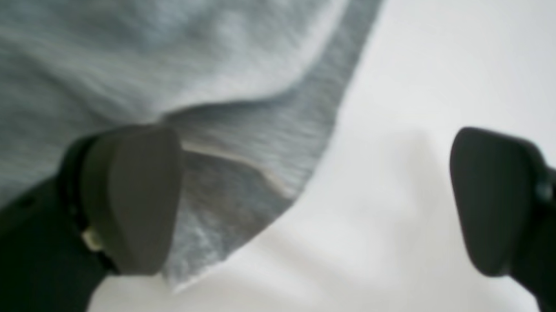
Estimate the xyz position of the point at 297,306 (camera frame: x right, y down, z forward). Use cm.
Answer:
(0.8, 6.2, 14.3)

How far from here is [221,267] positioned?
0.155 m

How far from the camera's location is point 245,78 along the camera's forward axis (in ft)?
0.512

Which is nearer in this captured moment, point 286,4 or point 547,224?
point 547,224

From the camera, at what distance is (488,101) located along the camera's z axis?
0.456 feet

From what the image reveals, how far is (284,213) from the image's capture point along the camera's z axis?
0.153 m

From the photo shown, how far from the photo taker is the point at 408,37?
0.506ft

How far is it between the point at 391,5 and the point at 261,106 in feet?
0.247

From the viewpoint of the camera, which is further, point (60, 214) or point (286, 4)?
point (286, 4)

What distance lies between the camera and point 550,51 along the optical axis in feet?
0.446

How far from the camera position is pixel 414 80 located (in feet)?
0.491

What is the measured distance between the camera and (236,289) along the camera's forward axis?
0.152 meters

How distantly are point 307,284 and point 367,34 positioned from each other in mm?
113

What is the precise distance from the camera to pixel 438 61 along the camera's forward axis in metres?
0.148

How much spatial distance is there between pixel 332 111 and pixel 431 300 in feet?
0.287

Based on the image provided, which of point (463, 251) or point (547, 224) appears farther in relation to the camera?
point (463, 251)

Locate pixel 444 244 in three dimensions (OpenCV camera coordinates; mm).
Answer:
(66, 35, 132)

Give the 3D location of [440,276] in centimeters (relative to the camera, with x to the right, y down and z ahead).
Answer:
(6.3, 4.7, 13.0)

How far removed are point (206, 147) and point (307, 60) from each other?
0.058 metres
